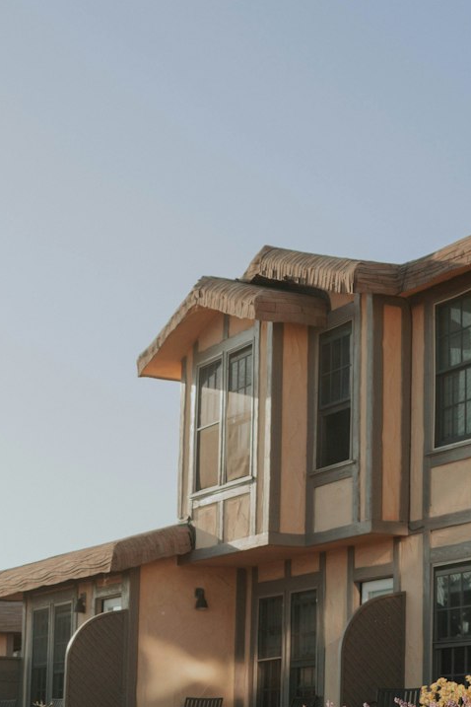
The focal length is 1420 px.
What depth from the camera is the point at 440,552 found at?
15.7 m

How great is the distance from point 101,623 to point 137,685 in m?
0.97

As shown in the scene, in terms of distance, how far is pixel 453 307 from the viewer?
1638 centimetres

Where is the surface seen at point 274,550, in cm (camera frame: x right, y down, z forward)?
(49, 249, 1781)

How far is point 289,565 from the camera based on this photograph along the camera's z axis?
725 inches

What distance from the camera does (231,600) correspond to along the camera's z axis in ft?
64.1

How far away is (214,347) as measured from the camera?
1958 cm

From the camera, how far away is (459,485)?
15659mm

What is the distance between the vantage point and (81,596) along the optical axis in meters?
21.4

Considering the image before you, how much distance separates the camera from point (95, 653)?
61.8 feet

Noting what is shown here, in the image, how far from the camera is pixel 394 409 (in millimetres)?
16588

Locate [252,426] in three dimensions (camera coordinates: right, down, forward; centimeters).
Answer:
(22, 93, 1806)

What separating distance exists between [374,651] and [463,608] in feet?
3.88

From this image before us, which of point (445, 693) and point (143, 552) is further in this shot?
point (143, 552)

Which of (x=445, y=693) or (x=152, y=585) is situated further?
(x=152, y=585)

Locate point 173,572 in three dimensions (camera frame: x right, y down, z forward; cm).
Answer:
(-85, 299, 1930)

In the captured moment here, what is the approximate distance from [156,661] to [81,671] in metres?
1.01

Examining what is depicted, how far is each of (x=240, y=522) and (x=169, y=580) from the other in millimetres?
1919

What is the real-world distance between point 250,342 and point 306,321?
1.10m

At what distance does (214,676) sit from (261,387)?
168 inches
